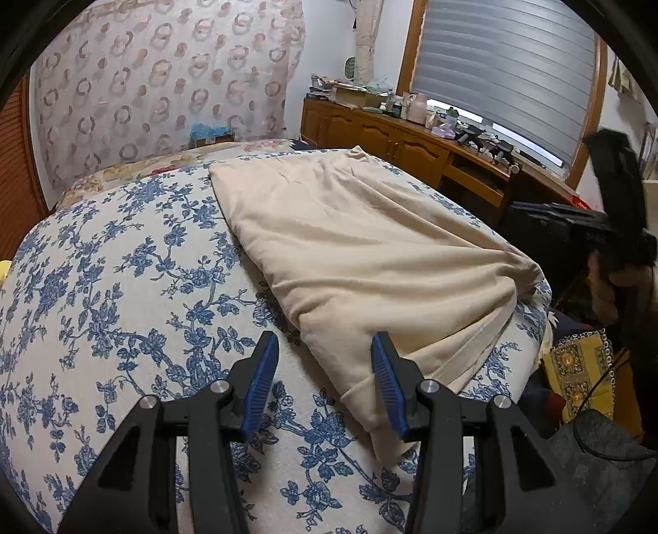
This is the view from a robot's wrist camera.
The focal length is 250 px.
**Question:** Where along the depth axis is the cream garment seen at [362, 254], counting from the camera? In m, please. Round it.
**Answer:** 0.18 meters.

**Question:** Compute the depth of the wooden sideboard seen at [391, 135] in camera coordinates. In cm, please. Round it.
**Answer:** 140 centimeters.

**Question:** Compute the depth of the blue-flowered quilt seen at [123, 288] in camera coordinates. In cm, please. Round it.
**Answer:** 15 centimeters.

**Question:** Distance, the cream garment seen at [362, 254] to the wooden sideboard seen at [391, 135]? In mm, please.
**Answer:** 1546 millimeters.

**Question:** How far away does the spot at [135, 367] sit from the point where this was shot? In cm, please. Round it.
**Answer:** 12 centimeters.

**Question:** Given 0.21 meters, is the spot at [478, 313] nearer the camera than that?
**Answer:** Yes.

